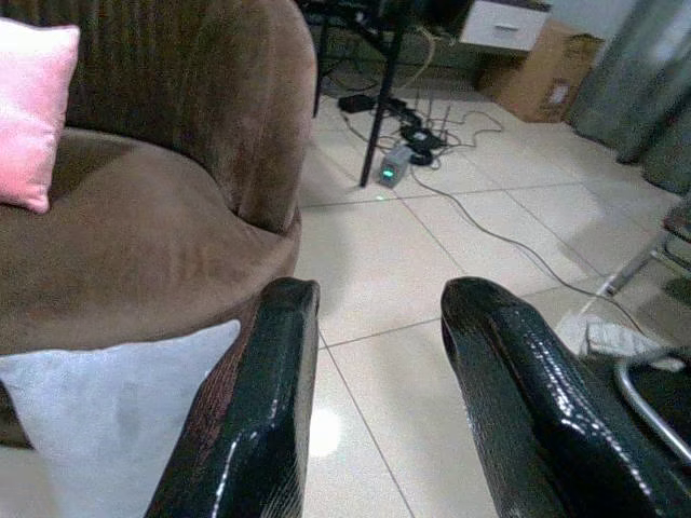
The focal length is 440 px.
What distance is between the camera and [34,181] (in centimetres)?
61.8

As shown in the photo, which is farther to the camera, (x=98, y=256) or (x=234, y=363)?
(x=98, y=256)

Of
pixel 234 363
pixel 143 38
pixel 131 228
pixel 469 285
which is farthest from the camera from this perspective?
pixel 143 38

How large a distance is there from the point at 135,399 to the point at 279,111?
1.469 ft

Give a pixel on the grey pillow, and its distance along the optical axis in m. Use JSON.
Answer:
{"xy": [109, 410], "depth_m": 0.514}

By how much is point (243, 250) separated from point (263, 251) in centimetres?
3.8

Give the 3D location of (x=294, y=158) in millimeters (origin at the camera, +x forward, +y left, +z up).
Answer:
(686, 77, 151)

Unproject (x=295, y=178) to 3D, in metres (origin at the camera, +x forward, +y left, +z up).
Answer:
(0.704, 0.078, 0.122)

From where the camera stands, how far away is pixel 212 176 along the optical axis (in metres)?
0.851

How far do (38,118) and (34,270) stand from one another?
222 millimetres

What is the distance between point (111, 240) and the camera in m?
0.638

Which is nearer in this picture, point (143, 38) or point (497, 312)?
point (497, 312)

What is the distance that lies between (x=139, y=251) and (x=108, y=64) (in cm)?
42.1

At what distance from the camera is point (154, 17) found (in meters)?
0.791

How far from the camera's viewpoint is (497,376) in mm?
71

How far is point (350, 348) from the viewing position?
3.553 ft

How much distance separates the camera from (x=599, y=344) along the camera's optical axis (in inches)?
47.21

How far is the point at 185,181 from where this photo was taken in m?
0.813
